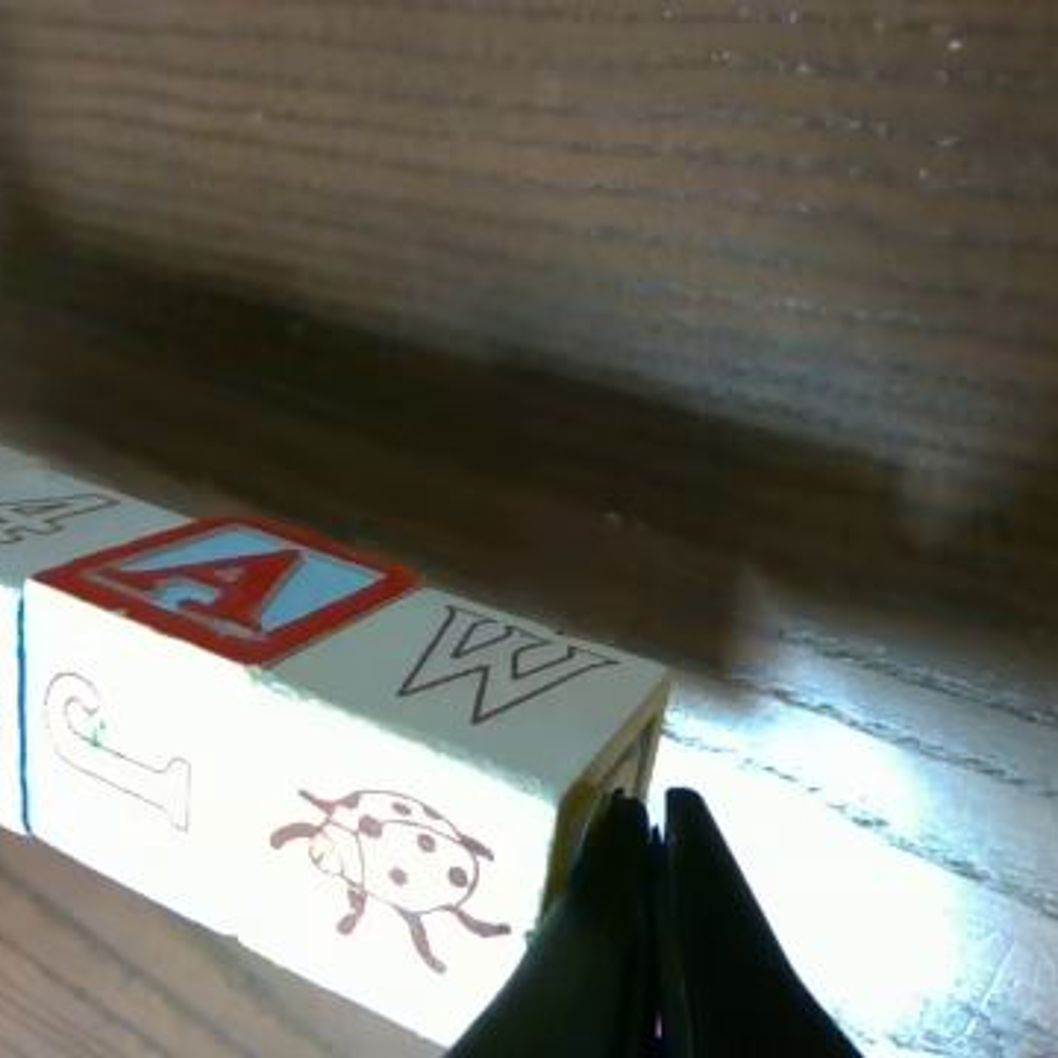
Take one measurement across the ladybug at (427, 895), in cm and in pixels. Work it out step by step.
Physical span ≈ 2.1 cm
Endpoints: (309, 824), (496, 936)
Span in pixels = √((496 - 309)² + (936 - 824)²) = 218 px
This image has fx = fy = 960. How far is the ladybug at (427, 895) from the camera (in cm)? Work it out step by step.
Depth = focal length · physical span / span in pixels = 960 · 2.1 / 218 = 9.2 cm
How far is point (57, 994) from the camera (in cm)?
20.0
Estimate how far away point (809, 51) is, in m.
0.11
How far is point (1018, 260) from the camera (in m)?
0.10
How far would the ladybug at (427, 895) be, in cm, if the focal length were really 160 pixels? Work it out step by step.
Depth = focal length · physical span / span in pixels = 160 · 2.1 / 218 = 1.5 cm
